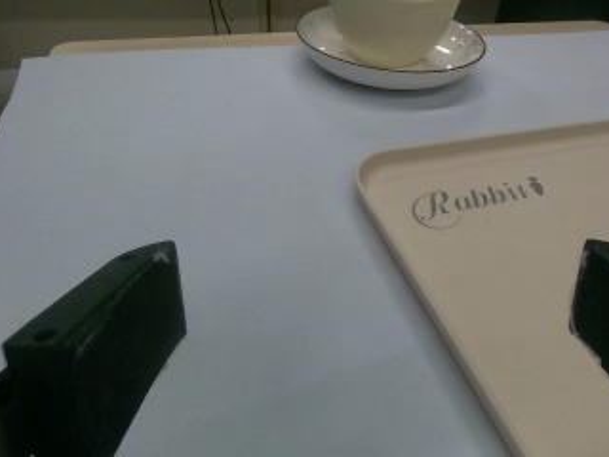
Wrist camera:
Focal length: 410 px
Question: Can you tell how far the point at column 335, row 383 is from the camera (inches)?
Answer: 6.6 in

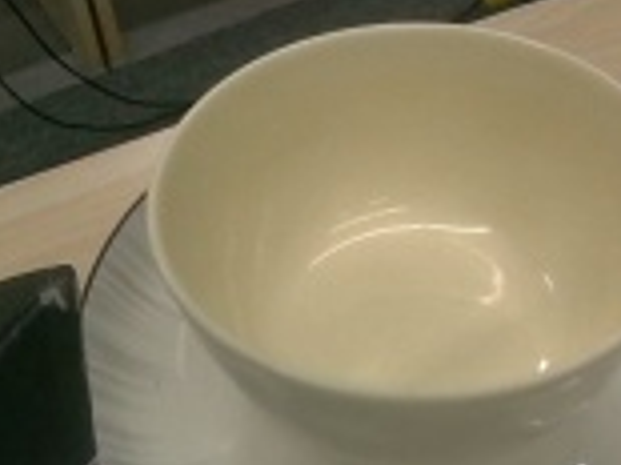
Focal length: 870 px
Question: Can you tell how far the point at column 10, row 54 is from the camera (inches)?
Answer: 62.6 in

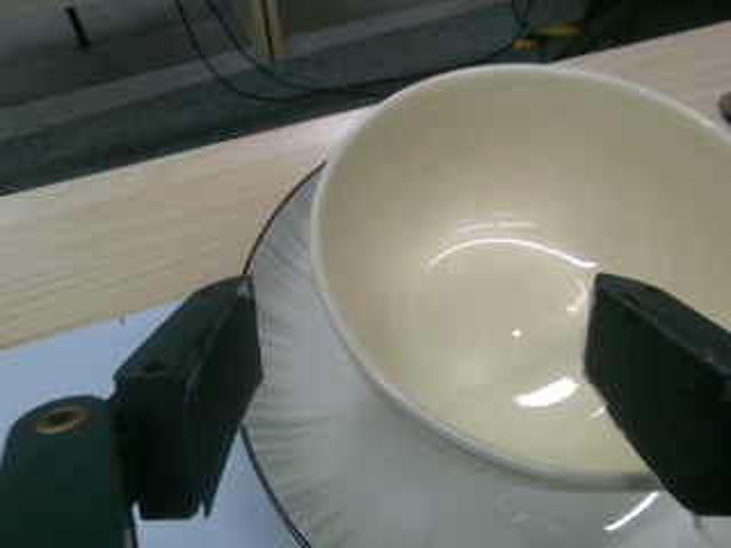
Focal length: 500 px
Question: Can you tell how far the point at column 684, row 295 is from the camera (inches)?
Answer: 5.3 in

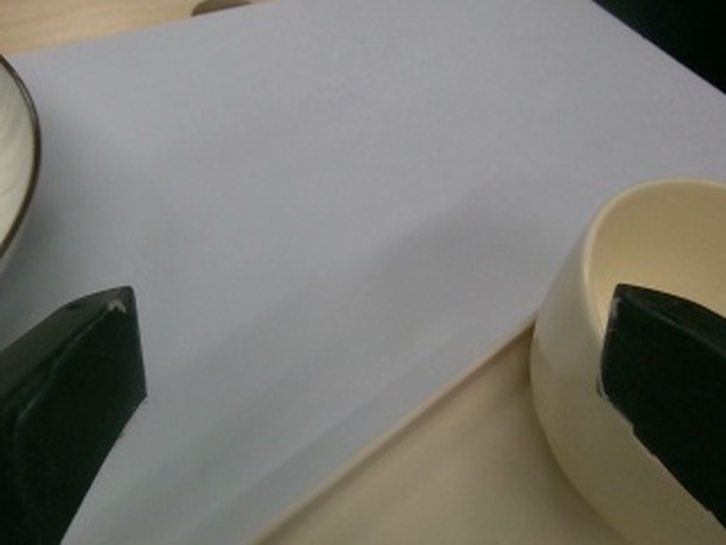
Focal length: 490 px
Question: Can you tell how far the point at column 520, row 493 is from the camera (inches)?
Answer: 6.2 in

